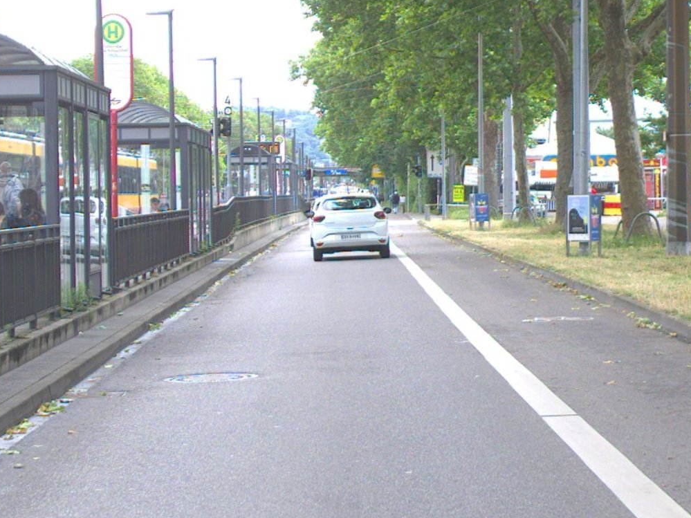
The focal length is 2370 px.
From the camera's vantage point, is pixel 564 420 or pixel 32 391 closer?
pixel 564 420

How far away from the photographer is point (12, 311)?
19.4 metres

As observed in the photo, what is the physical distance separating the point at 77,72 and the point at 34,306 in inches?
164

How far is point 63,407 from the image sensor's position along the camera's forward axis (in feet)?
57.1

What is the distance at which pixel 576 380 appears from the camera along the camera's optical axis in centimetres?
1811

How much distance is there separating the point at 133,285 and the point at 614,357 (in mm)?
10832

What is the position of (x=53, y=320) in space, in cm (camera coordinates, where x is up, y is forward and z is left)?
(-57, 2220, 274)

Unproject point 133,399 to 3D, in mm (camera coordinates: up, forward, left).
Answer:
(-1061, 18001, 1613)

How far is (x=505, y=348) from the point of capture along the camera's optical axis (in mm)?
21613

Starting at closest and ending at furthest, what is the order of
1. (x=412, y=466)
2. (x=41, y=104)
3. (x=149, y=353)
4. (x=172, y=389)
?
(x=412, y=466)
(x=172, y=389)
(x=149, y=353)
(x=41, y=104)

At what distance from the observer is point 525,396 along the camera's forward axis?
16.8 metres

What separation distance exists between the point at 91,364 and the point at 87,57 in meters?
9.05

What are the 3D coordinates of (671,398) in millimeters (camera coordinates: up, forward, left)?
(-955, 16442, -2256)

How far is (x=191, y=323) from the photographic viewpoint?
27.3 m

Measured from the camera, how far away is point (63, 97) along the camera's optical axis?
84.1 ft

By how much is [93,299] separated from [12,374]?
633 centimetres

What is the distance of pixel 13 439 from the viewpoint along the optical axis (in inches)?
596

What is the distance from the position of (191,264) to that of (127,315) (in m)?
11.3

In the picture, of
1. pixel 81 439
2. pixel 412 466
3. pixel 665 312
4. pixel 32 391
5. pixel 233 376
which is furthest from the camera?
pixel 665 312

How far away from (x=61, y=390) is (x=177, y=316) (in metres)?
11.0

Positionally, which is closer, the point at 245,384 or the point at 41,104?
the point at 245,384

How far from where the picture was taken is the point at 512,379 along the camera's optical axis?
1826 cm
